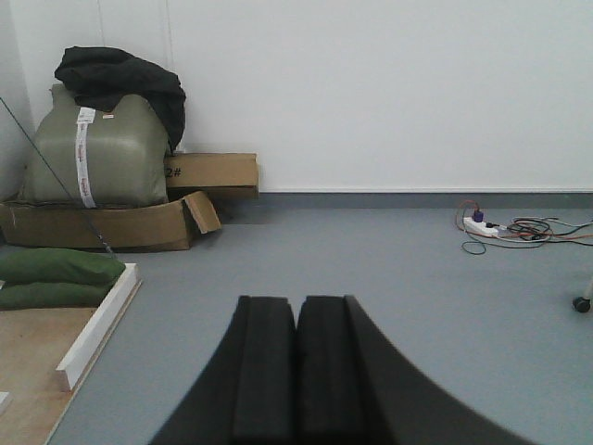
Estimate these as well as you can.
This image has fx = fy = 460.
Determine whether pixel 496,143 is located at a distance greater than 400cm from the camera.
No

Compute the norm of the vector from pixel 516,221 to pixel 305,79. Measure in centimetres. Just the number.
139

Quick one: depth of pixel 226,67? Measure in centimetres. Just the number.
244

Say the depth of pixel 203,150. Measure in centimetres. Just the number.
261

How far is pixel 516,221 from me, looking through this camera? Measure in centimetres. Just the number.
254

